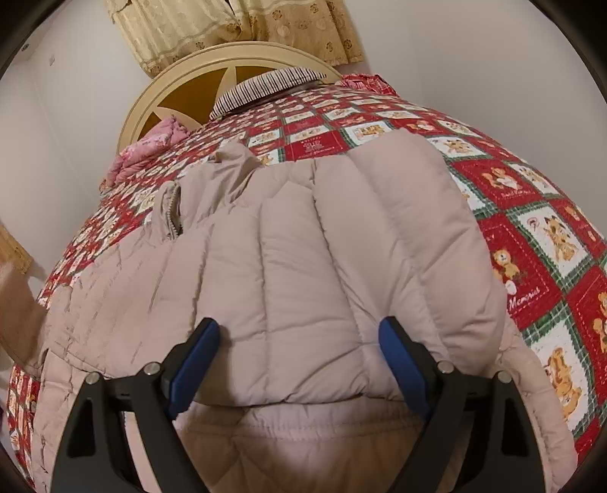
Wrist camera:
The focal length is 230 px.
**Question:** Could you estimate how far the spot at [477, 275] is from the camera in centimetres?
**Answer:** ~8.6 cm

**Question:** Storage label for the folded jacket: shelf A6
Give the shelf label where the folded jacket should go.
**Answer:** Shelf A6

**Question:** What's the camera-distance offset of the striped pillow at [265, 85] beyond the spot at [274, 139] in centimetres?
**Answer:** ~50.9 cm

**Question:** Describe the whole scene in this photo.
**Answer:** A beige quilted jacket lies on a bed covered with a red patchwork-style spread decorated with teddy bears. Behind it are a rounded headboard, a striped pillow and some pink fabric, with patterned curtains above against pale walls. Two dark gripper fingers with blue pads reach in from the bottom of the view.

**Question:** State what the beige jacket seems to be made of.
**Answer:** It seems to be made of padded, quilted fabric.

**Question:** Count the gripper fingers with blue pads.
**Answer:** Two fingers.

